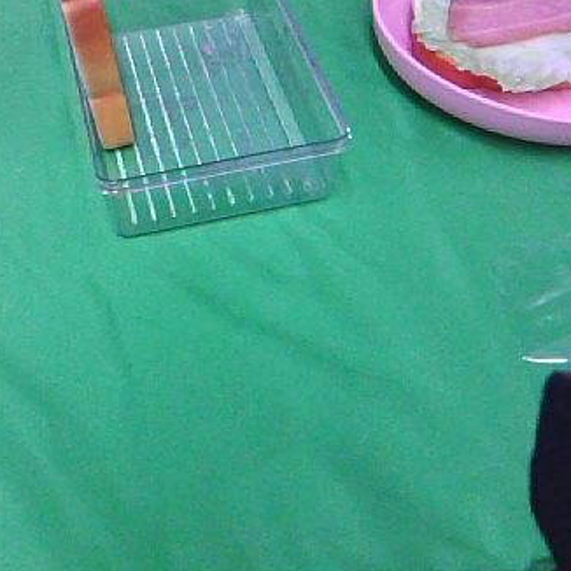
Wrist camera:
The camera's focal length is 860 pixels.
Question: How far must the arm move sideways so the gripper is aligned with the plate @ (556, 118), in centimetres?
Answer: Should be 20.4 centimetres to the right.

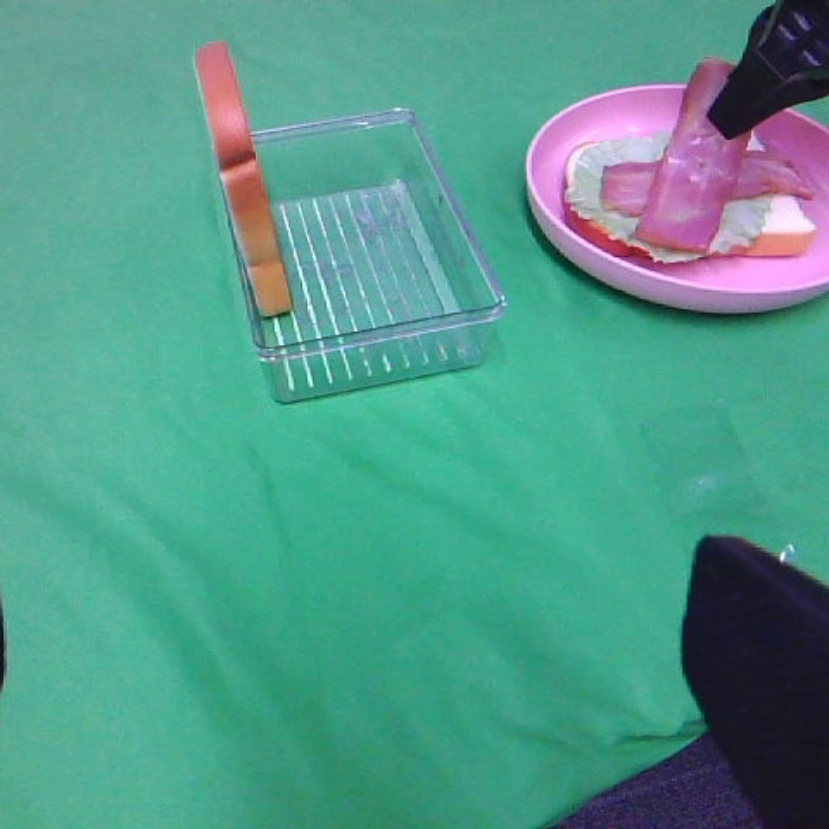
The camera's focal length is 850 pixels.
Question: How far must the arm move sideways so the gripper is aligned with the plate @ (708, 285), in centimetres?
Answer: Should be 20.5 centimetres to the right.

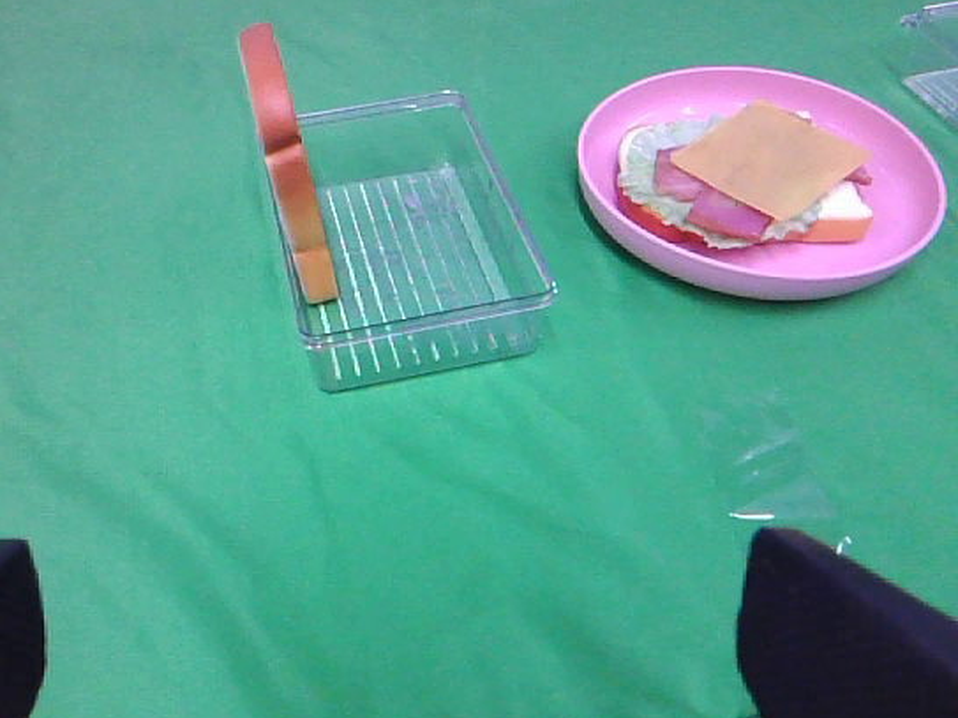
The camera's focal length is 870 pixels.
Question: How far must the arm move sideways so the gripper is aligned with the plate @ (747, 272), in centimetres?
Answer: Should be 19.5 centimetres to the right.

